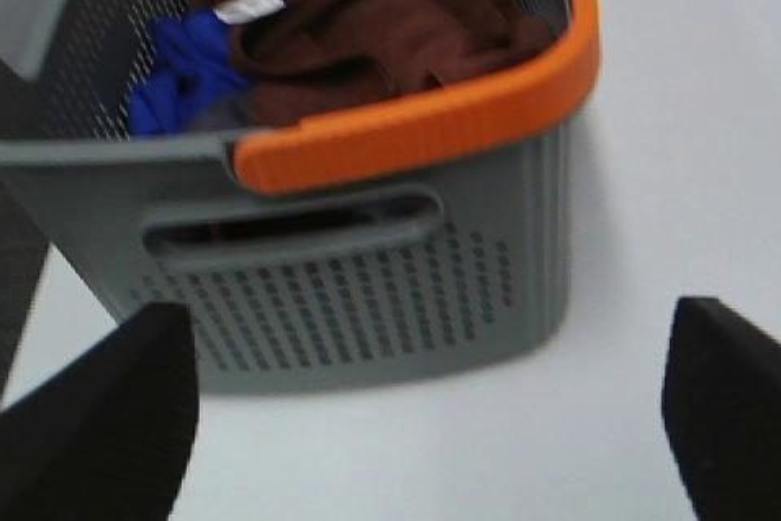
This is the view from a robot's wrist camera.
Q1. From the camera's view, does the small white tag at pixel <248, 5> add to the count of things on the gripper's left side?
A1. yes

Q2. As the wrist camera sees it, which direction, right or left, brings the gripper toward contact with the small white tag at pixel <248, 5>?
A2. left

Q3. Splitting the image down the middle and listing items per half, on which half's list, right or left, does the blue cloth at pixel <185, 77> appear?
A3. left

